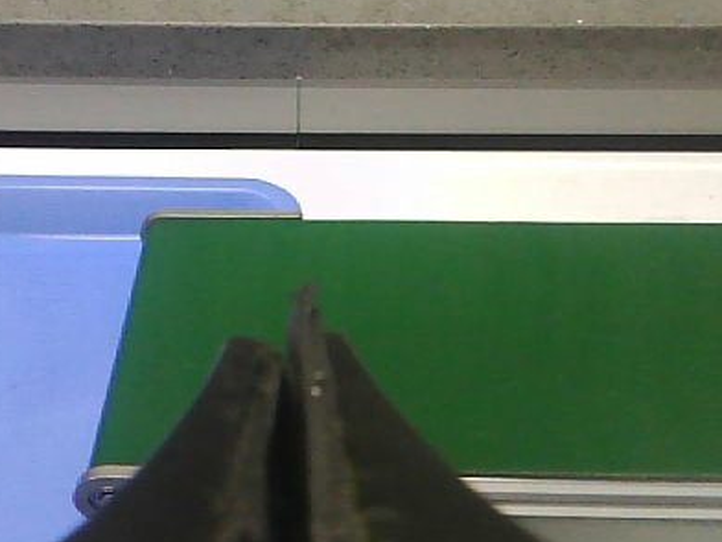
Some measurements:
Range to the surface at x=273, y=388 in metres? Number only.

0.105

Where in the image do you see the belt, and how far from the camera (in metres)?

x=505, y=338, 0.388 m

